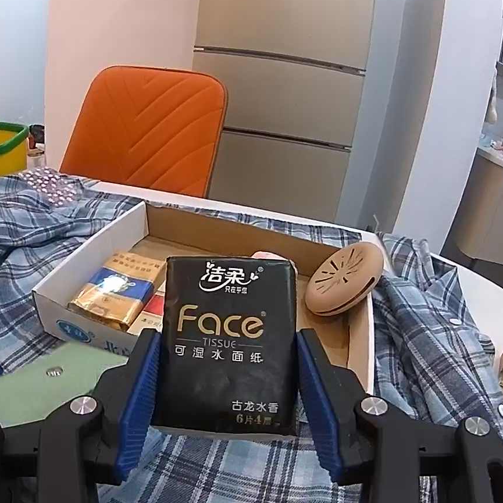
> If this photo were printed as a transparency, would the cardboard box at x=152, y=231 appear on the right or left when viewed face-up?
Left.
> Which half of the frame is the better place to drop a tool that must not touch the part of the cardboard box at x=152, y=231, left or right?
Right.
